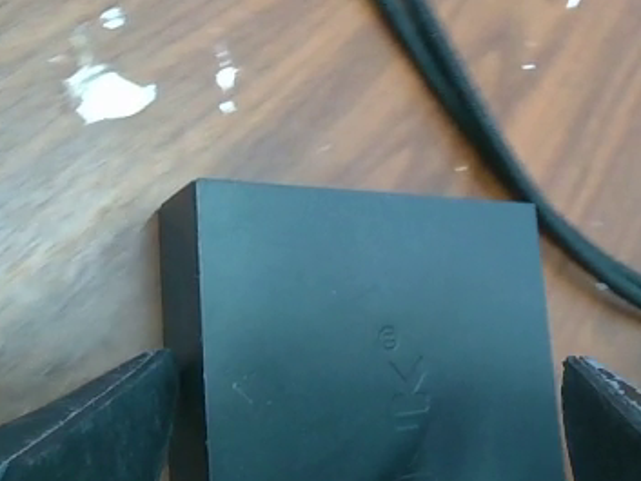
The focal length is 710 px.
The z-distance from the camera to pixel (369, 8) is 21.6 cm.
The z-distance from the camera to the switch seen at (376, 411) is 15.6 cm.
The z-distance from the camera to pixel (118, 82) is 17.4 cm.
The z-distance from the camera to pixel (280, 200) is 15.7 cm.
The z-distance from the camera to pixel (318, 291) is 15.6 cm.
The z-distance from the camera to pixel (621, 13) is 28.1 cm.
